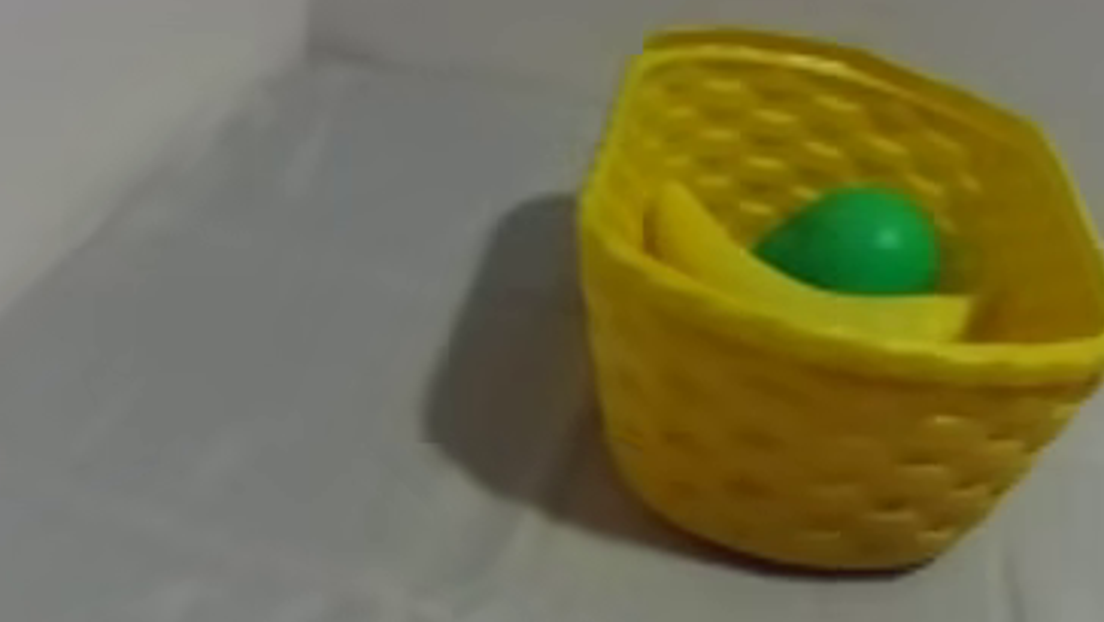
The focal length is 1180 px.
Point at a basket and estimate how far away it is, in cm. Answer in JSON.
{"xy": [823, 444], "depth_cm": 37.7}
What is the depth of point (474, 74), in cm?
71.5
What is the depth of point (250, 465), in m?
0.43
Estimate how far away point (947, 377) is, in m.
0.35
